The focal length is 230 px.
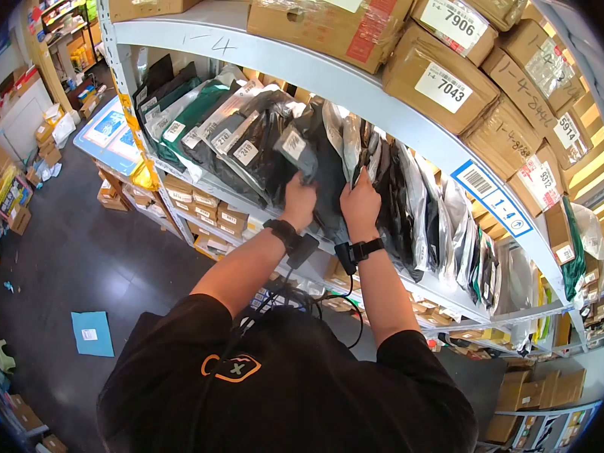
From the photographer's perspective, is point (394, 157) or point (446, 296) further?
point (446, 296)

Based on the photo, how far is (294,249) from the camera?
433 millimetres

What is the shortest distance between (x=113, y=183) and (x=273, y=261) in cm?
118.3

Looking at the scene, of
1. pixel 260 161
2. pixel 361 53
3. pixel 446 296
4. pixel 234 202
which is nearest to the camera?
pixel 361 53

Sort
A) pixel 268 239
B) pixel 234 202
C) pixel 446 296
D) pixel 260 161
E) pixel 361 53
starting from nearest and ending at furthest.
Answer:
pixel 361 53 < pixel 268 239 < pixel 260 161 < pixel 234 202 < pixel 446 296

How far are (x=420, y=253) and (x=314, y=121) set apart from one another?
1.280ft

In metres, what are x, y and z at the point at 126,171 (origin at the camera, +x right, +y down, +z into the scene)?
(-0.623, -0.197, 0.636)

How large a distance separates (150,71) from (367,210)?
2.091 ft

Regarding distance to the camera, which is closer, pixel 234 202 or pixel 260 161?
pixel 260 161

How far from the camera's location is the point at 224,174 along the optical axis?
520mm

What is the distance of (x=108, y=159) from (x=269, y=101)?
650mm

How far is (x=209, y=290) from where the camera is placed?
1.073ft

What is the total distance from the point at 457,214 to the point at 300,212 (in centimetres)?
53.1

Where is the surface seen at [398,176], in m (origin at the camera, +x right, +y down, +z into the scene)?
(0.244, -0.124, 0.538)

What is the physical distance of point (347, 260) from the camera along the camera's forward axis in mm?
478

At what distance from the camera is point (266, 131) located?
53.0 cm

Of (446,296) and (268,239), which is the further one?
(446,296)

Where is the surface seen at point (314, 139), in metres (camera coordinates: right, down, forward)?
(0.028, -0.193, 0.493)

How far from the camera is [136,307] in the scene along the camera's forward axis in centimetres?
111.2

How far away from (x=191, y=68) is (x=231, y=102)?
24.2cm

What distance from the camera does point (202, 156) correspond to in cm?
49.2

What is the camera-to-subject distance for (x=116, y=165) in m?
0.63

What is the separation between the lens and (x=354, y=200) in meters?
0.45
